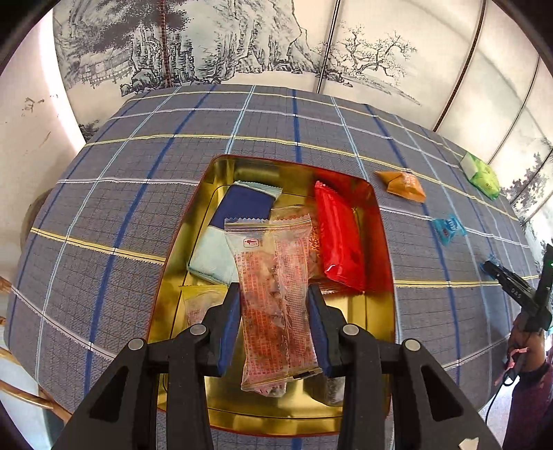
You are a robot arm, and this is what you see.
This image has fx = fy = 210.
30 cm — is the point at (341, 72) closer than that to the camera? No
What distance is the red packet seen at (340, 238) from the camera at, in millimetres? It's 189 mm away.
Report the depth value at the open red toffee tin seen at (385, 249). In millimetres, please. 172 mm.
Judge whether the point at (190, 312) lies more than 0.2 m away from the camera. No
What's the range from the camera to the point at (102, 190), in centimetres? Estimated at 23.1 cm.
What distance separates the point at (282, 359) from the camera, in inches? That's 4.3 in.
